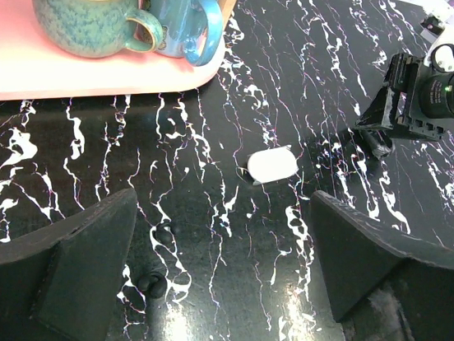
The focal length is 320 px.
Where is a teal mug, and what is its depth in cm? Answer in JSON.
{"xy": [105, 11], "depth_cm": 31.1}
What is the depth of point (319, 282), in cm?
36.6
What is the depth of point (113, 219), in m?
0.117
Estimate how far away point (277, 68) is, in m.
0.515
